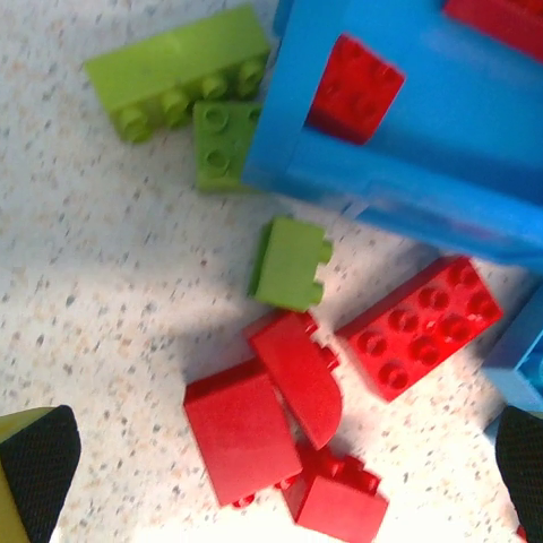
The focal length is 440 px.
Q: Suppose the image is mirrored across its vertical midline. Is the lime brick seen at (x=149, y=82) then right or left of centre?
A: right
Q: Which way should the red lego seen at (x=436, y=311) slide to get closer to the centre of the photo, right or left?
A: left
Q: To get the lime brick seen at (x=149, y=82) out of the picture by the longest sideways route, do I slide it right or left?
A: right
